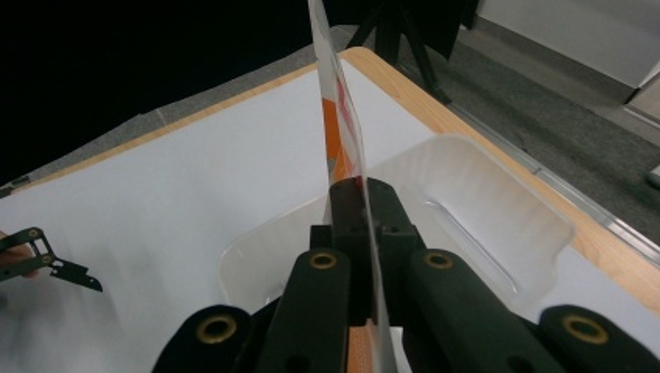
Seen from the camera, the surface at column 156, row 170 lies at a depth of 40.7 centimetres.
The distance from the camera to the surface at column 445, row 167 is 31.7 centimetres.
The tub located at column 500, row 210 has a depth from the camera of 29.1 centimetres.
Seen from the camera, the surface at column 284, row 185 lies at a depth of 38.6 centimetres.
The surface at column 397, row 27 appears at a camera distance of 140.6 centimetres.
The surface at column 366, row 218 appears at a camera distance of 8.3 centimetres.
